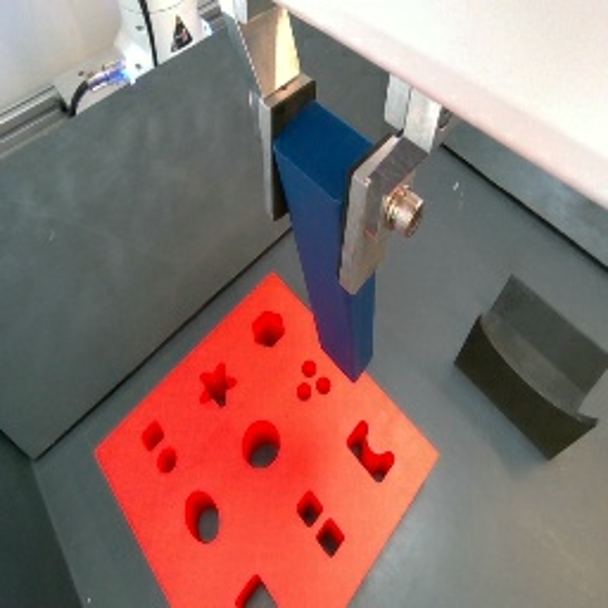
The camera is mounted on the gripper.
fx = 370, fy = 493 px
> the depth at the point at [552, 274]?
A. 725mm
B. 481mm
B
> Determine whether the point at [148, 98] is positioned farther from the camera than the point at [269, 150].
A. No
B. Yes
B
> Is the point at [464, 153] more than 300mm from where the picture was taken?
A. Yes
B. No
A
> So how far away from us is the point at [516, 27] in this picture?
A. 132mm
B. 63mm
B
